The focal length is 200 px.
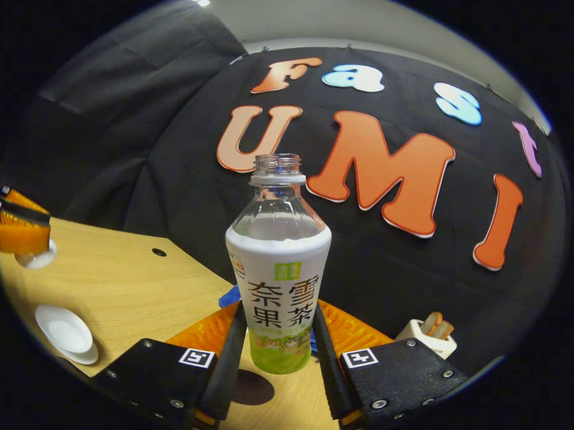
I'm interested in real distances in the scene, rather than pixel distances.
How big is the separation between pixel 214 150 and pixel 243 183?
0.674 feet

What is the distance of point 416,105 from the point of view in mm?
428

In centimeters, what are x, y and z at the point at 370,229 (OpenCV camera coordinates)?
(19.5, 3.9, 42.7)

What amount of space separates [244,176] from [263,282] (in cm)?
51.3

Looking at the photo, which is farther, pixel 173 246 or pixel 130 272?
pixel 173 246

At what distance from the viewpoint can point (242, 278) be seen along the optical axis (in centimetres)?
8.8

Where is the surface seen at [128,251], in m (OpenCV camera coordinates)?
(-0.432, 0.111, 0.402)

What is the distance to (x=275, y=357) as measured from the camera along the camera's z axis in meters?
0.11

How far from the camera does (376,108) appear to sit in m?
0.47

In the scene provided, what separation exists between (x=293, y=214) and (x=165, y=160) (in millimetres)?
793

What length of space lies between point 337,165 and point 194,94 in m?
0.84

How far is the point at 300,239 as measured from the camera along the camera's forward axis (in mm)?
80

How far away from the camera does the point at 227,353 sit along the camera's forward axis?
0.07m

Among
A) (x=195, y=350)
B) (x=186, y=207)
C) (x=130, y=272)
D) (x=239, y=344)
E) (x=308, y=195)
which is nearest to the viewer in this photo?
(x=195, y=350)

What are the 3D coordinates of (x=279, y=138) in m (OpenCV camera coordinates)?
(-0.020, -0.255, 0.543)

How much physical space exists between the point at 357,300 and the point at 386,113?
0.59 meters

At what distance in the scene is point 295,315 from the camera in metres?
0.09

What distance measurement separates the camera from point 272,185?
0.288ft

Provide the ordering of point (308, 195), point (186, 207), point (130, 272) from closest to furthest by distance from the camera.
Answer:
point (130, 272) < point (308, 195) < point (186, 207)

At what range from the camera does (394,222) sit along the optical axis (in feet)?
1.34

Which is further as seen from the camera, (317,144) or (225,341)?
(317,144)

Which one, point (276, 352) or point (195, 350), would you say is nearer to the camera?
point (195, 350)

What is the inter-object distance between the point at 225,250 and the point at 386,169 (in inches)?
20.20
